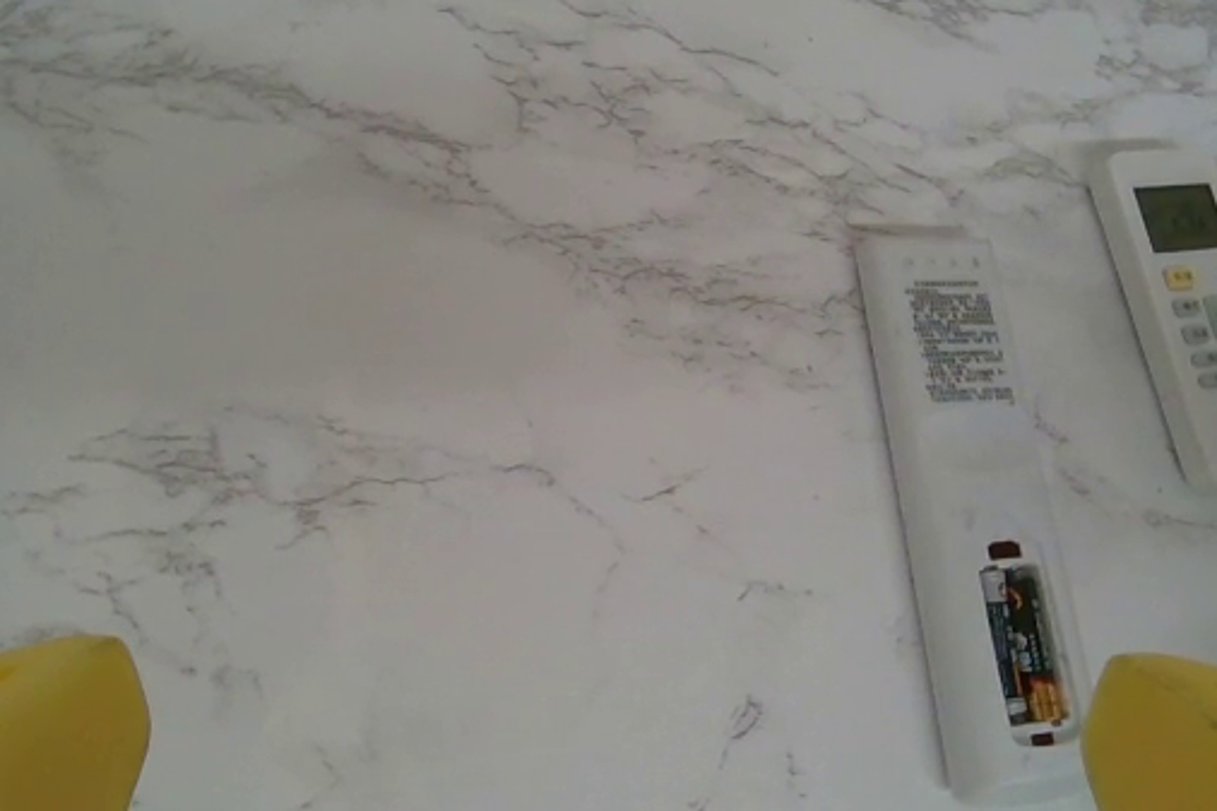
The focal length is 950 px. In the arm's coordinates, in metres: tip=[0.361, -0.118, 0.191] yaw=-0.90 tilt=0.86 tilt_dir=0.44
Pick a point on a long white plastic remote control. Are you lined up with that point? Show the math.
Long white plastic remote control: at (1191, 275)
Going straight down, the gripper lands at: (457, 700)
Error right in the picture ≈ 0.257 m
Error up in the picture ≈ 0.152 m
Picture right, in the arm's axes = (cos(yaw), sin(yaw)) = (cos(-0.90), sin(-0.90)) = (0.622, -0.783)
Picture up, in the arm's axes = (-sin(yaw), cos(yaw)) = (0.783, 0.622)
Move = error right · picture right + error up · picture up = 0.257 · (0.622, -0.783) + 0.152 · (0.783, 0.622) = (0.279, -0.107) m
Target = tip + move = (0.361, -0.118) + (0.279, -0.107) = (0.640, -0.225) m
Length of the move = √(0.279² + (-0.107)²) = 0.299 m
Lined up (within 0.02 m)? 0.299 ≥ 0.02, so no
